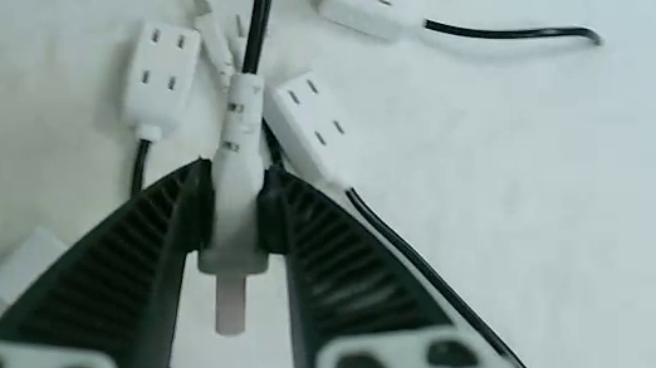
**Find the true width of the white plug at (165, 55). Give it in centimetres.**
about 2.8cm

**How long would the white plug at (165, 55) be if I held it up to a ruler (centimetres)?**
about 5.6cm

